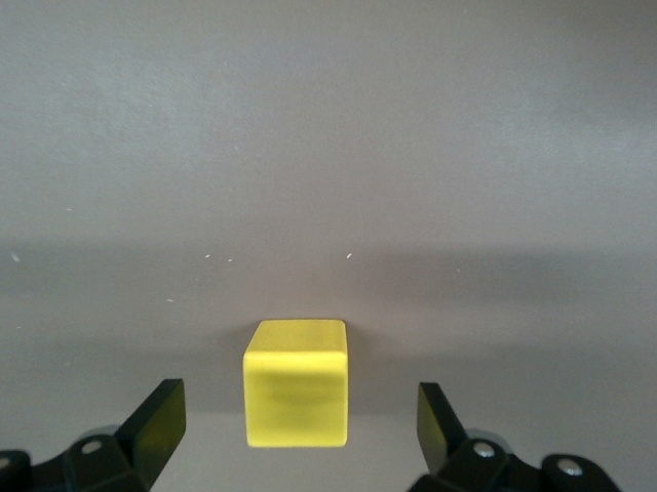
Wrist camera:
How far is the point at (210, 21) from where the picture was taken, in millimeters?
206 mm
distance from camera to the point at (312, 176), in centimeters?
21.9 cm
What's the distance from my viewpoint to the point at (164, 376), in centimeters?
23.9 cm
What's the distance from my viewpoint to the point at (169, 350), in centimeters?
23.6 cm
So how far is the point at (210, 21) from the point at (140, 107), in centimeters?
5.9 cm
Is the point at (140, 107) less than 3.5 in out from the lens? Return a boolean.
false
